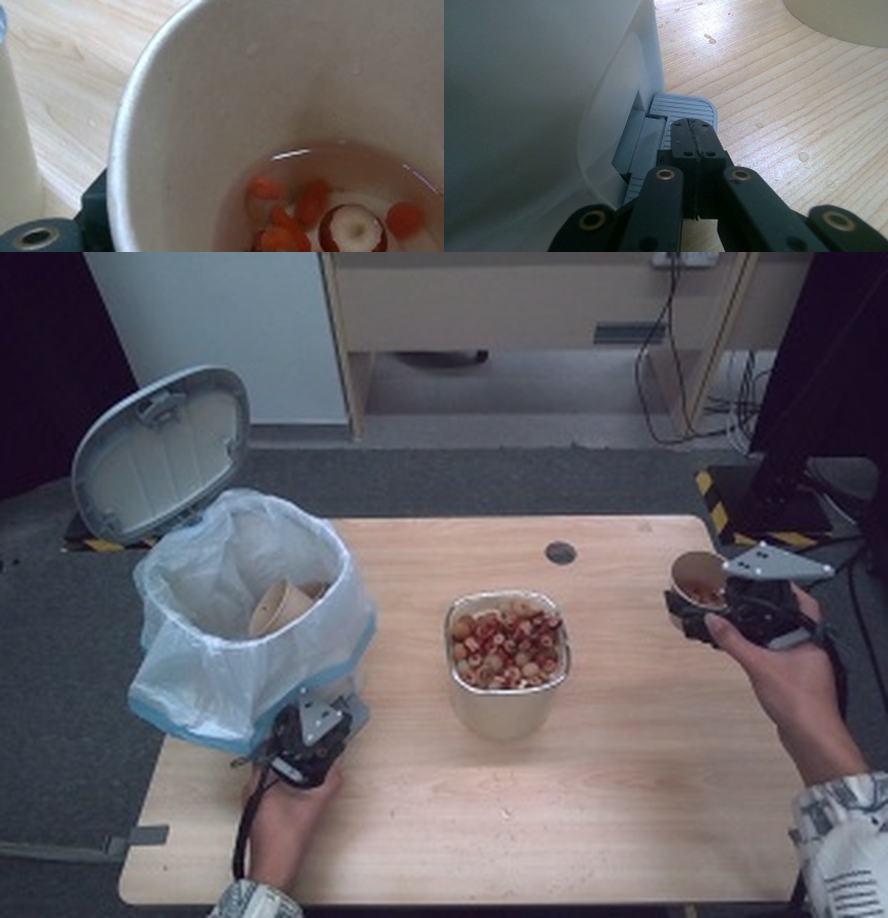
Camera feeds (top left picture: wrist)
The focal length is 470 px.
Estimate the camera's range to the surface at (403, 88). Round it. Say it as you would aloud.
Eleven centimetres.
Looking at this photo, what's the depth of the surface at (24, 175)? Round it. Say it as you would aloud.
Twenty-seven centimetres.
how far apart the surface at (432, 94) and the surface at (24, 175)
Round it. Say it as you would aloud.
Twenty-two centimetres.
